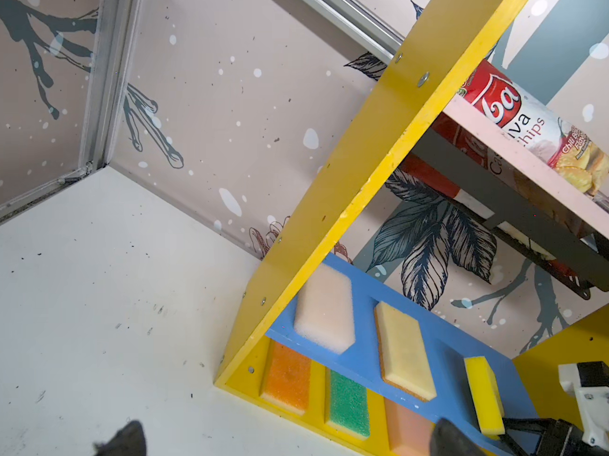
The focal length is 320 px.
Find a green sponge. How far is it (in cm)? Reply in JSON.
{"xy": [349, 412], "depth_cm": 47.7}
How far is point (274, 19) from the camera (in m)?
0.482
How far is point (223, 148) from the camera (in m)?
0.603
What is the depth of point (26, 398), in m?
0.325
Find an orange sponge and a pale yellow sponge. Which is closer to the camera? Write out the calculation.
Orange sponge: at (286, 377), depth ≈ 46.2 cm
Pale yellow sponge: at (405, 371), depth ≈ 39.4 cm
Compare the depths: 39.4 < 46.2
Answer: pale yellow sponge
